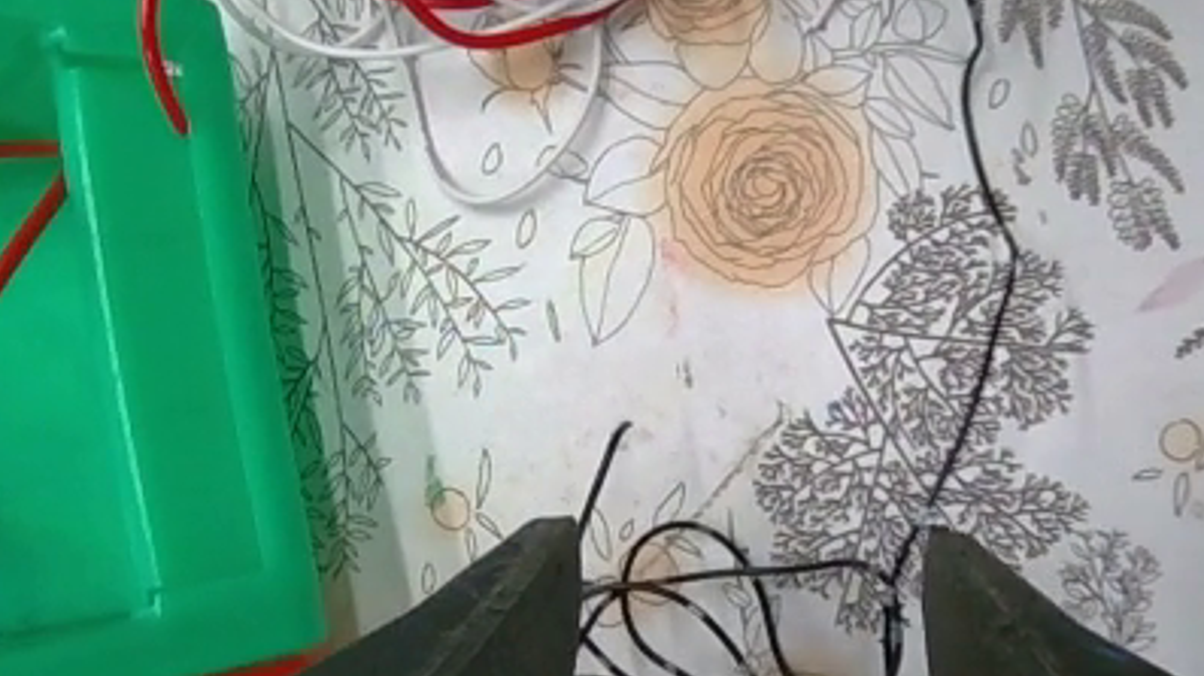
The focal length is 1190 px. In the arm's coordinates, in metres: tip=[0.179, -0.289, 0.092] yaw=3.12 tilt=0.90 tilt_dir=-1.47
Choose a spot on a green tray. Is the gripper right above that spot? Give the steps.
Green tray: at (68, 483)
Going straight down, the gripper lands at: (816, 514)
Error right in the image ≈ -0.154 m
Error up in the image ≈ 0.005 m
Image right, in the arm's axes = (cos(yaw), sin(yaw)) = (cos(3.12), sin(3.12)) = (-1.000, 0.022)
Image up, in the arm's axes = (-sin(yaw), cos(yaw)) = (-0.022, -1.000)
Move = error right * image right + error up * image up = -0.154 * (-1.000, 0.022) + 0.005 * (-0.022, -1.000) = (0.154, -0.008) m
New position = tip + move = (0.179, -0.289) + (0.154, -0.008) = (0.333, -0.297) m
Length of the move = sqrt(0.154^2 + (-0.008)^2) = 0.154 m
Lined up (within 0.02 m)? 0.154 >= 0.02, so no
